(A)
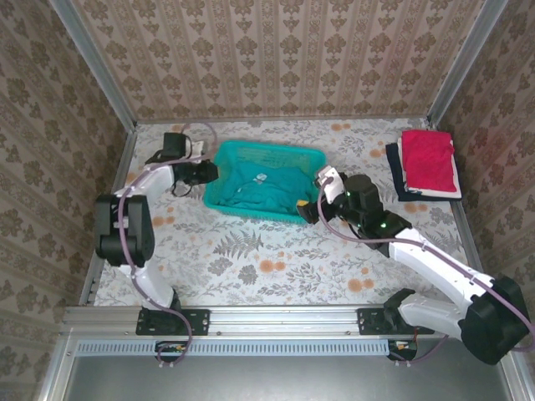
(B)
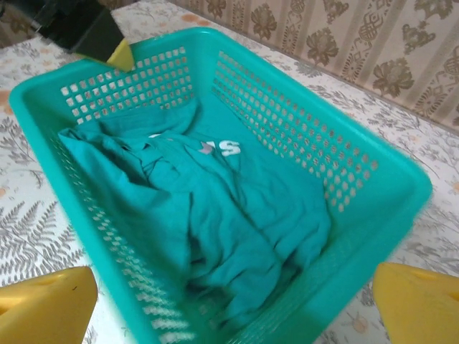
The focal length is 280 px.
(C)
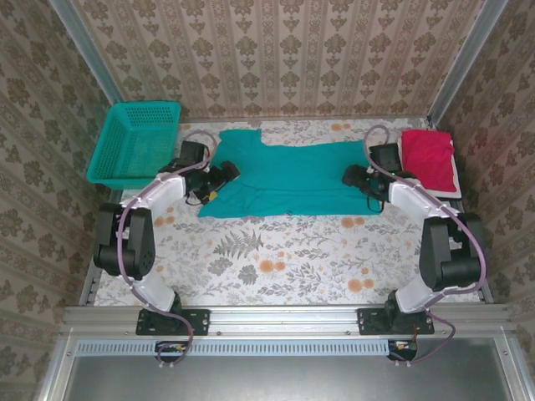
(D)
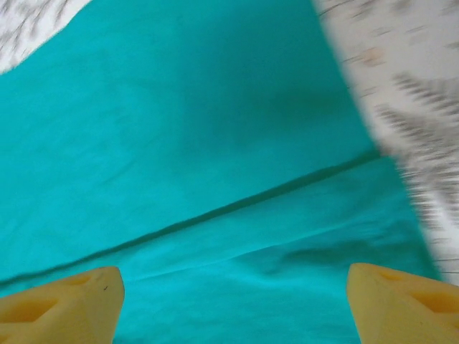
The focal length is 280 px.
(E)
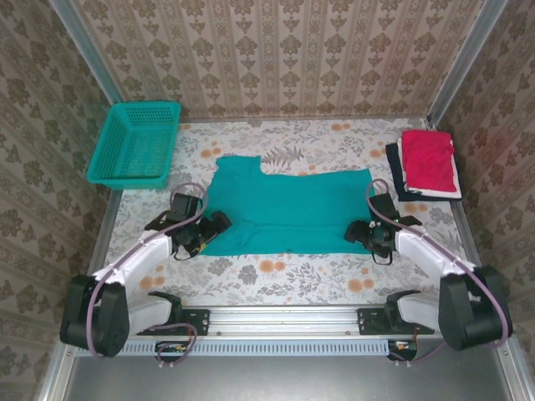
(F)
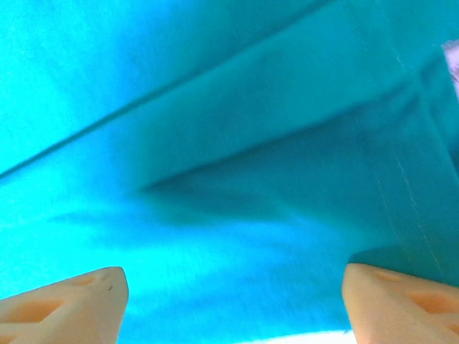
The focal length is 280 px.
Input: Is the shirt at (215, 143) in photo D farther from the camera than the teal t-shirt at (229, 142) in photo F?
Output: Yes.
